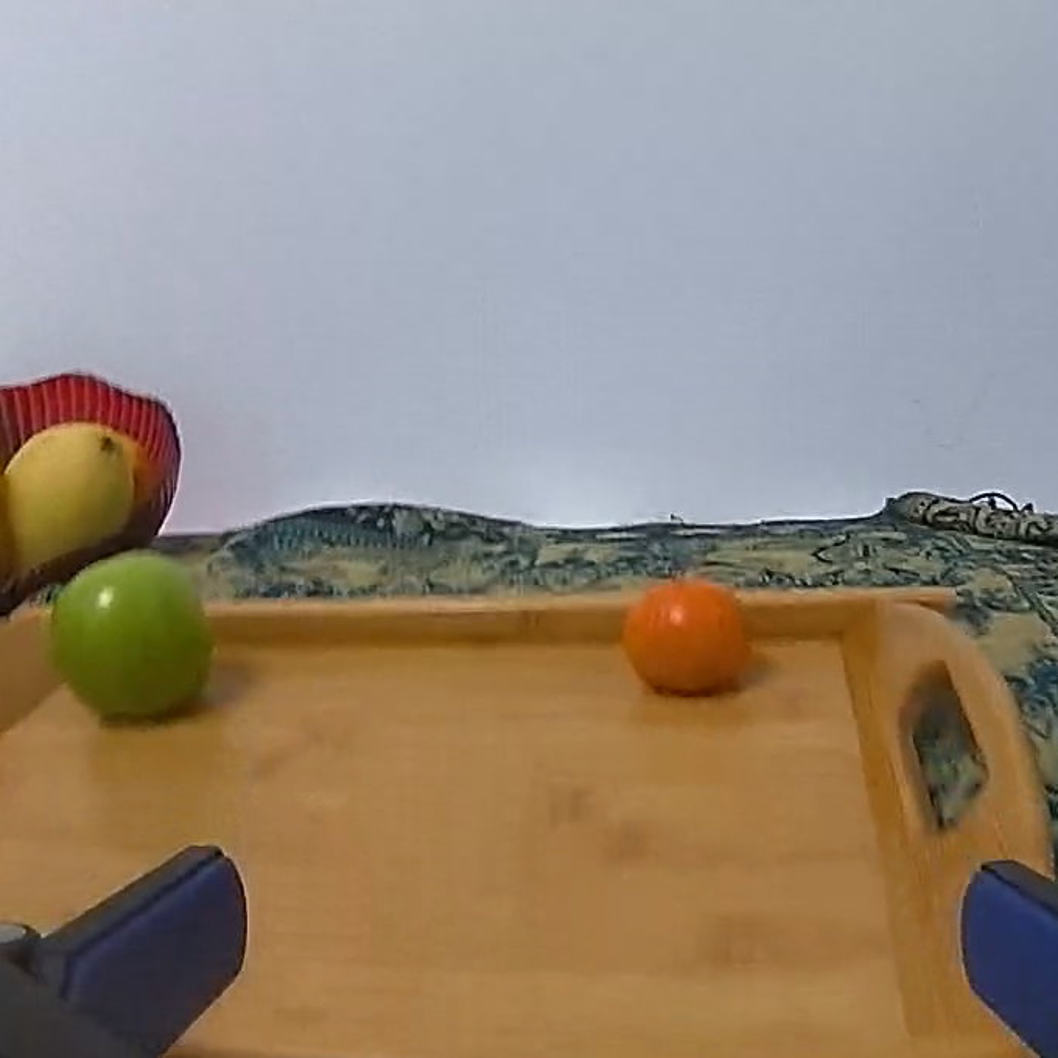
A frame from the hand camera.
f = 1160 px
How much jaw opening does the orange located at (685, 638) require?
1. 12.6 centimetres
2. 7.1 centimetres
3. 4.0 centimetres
3
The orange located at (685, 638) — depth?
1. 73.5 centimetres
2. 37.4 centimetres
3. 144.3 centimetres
2
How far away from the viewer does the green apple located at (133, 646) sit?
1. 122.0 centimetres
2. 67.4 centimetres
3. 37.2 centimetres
3
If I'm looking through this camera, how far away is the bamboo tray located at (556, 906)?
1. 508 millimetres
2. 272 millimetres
2
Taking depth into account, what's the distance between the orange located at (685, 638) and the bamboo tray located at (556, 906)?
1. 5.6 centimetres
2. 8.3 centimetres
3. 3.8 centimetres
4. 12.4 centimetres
4
